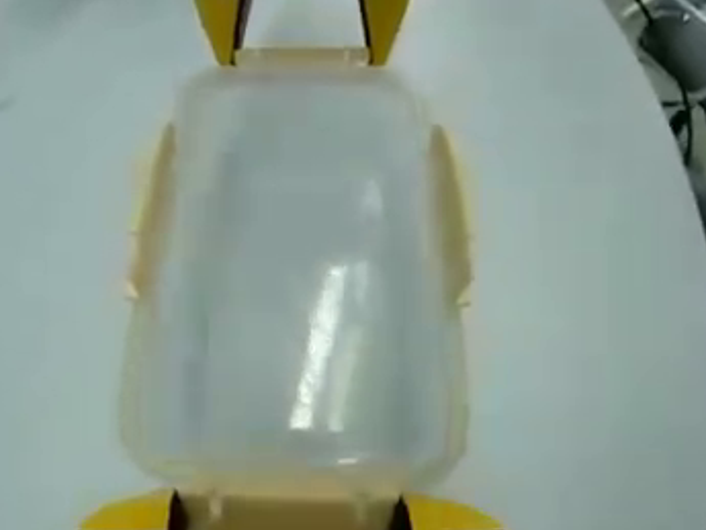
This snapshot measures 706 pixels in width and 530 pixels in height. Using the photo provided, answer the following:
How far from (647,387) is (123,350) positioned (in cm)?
29.5

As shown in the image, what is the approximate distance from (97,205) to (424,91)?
232 mm

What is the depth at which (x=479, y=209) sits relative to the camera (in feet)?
0.808

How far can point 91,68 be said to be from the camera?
11.73 inches

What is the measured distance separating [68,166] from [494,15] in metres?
0.379

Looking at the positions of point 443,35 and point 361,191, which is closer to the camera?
point 361,191

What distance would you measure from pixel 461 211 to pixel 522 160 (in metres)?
0.070

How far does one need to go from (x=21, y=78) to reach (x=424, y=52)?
0.369 metres

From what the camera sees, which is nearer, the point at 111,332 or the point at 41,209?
the point at 111,332

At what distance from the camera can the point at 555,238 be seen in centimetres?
24.1

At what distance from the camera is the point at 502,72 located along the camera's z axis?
0.995 ft

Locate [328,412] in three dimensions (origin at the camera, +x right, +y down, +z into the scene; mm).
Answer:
(-9, 60, 170)

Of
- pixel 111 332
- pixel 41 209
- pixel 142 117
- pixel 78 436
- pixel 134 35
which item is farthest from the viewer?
pixel 134 35

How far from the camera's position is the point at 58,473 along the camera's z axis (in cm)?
16.8

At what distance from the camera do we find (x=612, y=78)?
0.318 metres

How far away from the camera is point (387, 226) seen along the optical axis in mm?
211

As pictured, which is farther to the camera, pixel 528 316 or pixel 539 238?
pixel 539 238

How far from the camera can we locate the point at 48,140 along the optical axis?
262 mm

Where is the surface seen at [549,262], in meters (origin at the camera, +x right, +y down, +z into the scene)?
(0.114, -0.003, 0.234)

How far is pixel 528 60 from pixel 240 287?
297mm

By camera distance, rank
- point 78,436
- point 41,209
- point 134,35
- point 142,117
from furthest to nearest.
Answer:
point 134,35, point 142,117, point 41,209, point 78,436

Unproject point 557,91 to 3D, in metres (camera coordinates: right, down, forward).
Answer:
(0.167, -0.138, 0.300)

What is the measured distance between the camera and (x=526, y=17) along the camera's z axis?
347 mm
